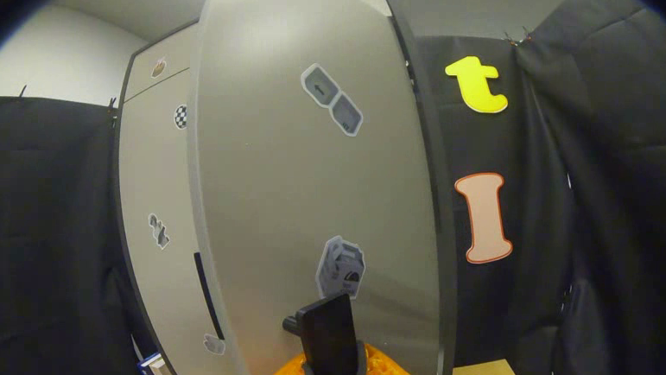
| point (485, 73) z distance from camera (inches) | 33.6 |
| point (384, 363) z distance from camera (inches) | 4.3 |
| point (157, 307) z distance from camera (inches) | 14.3 |
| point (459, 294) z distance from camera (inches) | 28.9 |
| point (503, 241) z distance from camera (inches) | 29.3 |
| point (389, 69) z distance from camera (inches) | 10.8 |
